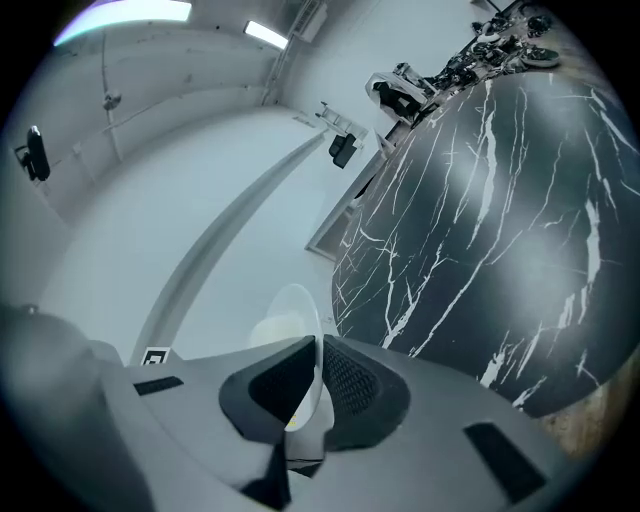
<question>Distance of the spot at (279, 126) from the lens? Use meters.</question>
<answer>2.18 m</answer>
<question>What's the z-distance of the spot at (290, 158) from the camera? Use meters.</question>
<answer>1.92 m</answer>
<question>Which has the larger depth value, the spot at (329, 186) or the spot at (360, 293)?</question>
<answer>the spot at (329, 186)</answer>
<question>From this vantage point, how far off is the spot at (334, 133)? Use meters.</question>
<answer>3.34 m</answer>
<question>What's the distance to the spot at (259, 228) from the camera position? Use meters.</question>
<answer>1.28 m</answer>
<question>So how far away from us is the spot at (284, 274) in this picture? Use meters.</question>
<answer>1.19 m</answer>
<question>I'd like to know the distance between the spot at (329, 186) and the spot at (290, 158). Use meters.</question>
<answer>0.70 m</answer>
